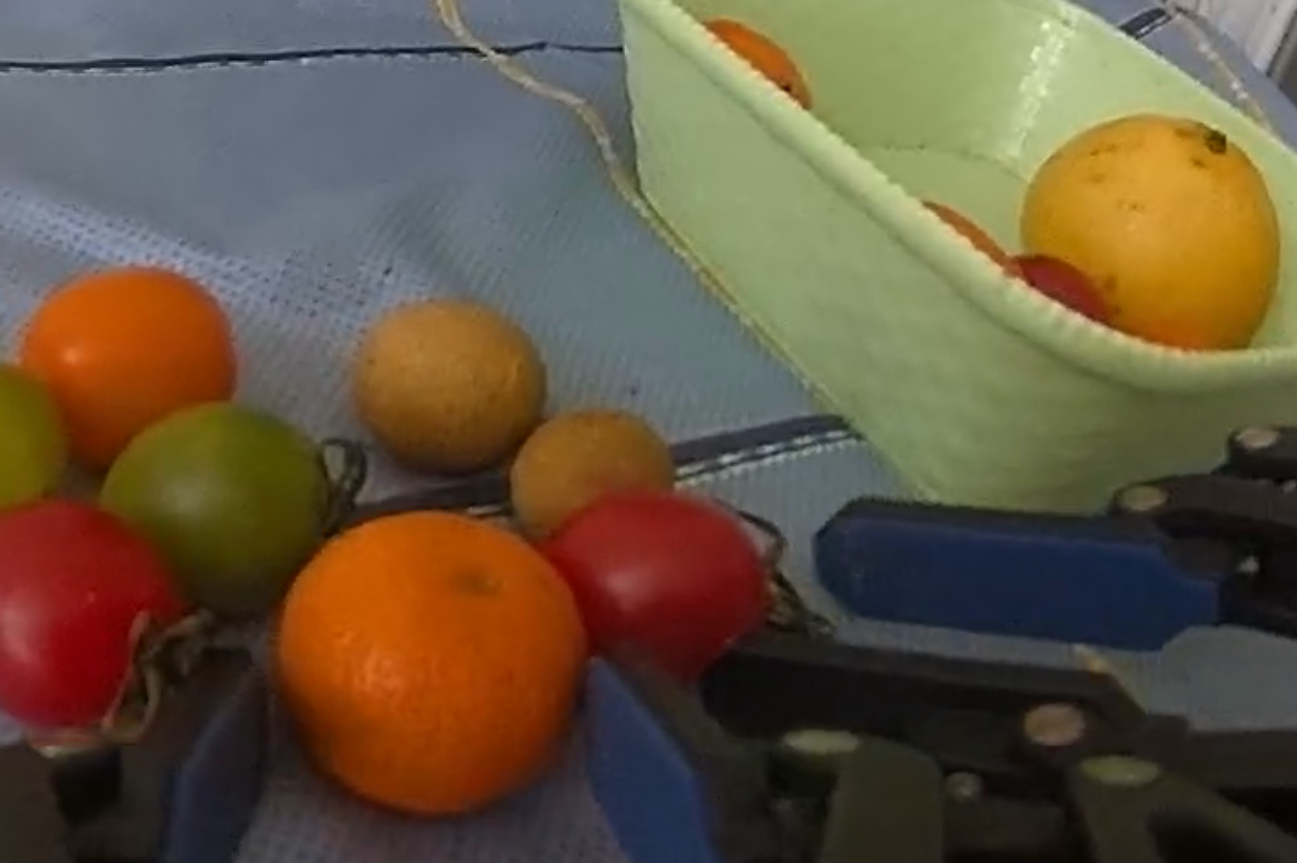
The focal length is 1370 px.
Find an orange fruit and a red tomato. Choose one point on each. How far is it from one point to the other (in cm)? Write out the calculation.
Orange fruit: pixel (428, 654), depth: about 14.5 cm
Red tomato: pixel (50, 588), depth: about 15.1 cm
Difference in the image plane: about 4.4 cm
Depth difference = 15.1 - 14.5 = 0.6 cm
Distance = sqrt(difference in the image plane^2 + depth difference^2) = sqrt(4.4^2 + 0.6^2) = 4.4 cm
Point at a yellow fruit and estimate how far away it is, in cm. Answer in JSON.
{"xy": [1152, 206], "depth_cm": 26.0}
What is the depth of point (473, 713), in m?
0.145
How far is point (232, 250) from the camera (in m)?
0.250
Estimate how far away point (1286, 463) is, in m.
0.173
